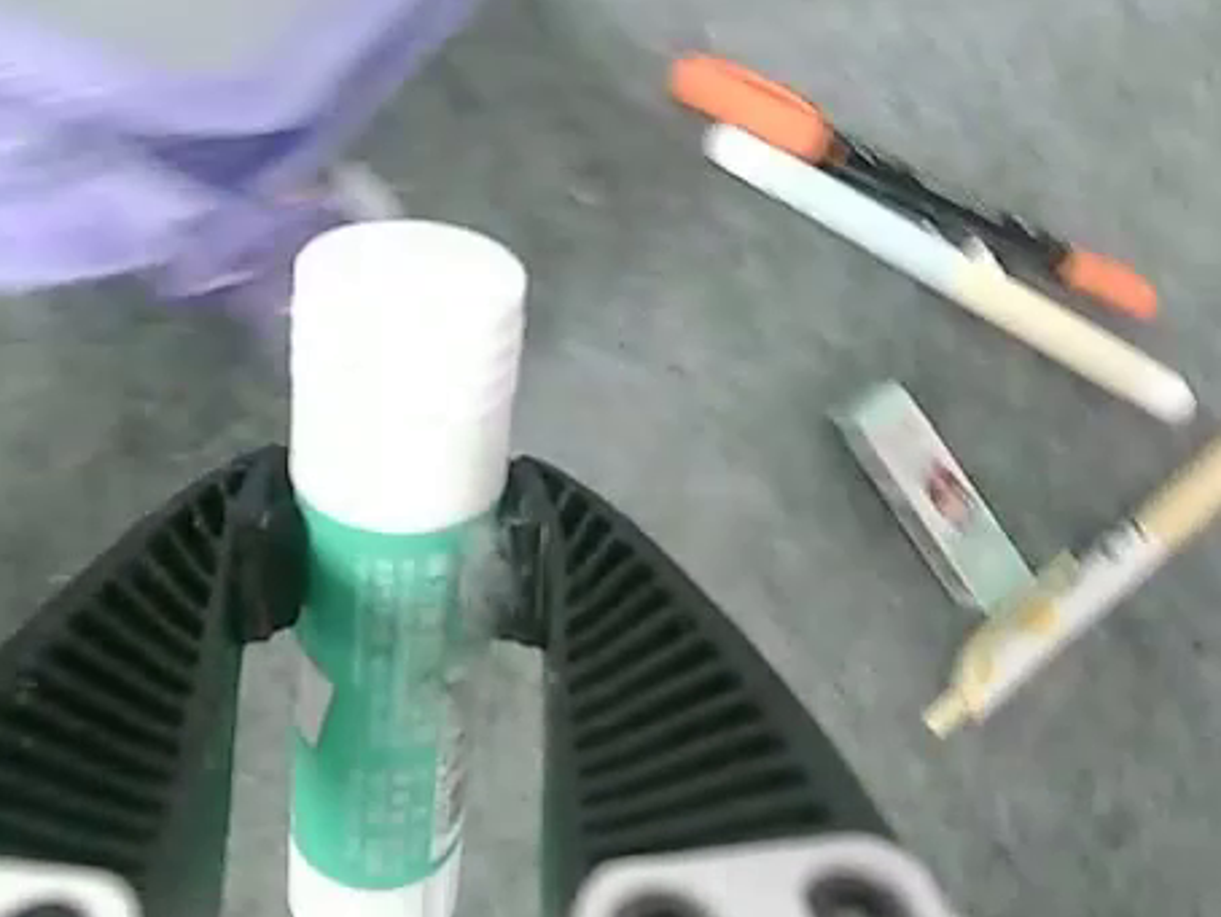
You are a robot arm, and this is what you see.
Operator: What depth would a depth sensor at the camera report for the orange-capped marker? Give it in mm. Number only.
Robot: 317
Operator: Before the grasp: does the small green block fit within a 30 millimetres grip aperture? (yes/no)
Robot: Yes
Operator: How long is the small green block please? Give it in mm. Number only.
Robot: 60
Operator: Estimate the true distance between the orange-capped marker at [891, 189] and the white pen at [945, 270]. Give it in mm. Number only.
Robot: 25
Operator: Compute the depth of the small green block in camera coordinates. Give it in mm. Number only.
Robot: 302
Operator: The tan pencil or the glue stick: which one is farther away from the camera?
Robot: tan pencil
